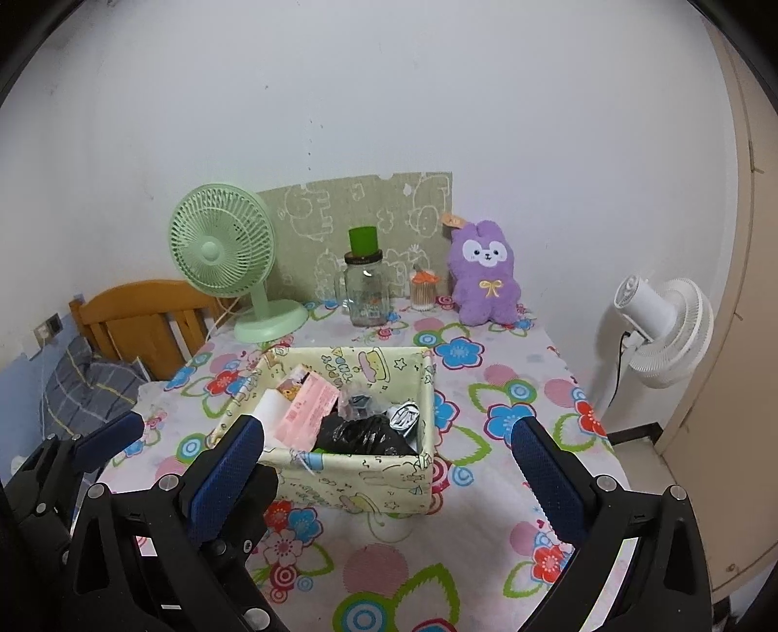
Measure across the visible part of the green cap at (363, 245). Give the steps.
Physical size ≈ 5.5 cm
Endpoints: (362, 226), (365, 256)
Size in the image = √((365 − 362)² + (256 − 226)²) = 30 px
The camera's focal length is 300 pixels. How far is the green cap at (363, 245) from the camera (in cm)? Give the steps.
Depth = focal length × physical size / size in the image = 300 × 5.5 / 30 = 55.0 cm
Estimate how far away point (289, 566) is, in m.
0.206
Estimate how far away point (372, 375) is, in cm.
34.7
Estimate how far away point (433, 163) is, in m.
0.549
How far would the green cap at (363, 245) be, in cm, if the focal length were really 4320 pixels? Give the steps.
Depth = focal length × physical size / size in the image = 4320 × 5.5 / 30 = 792.0 cm
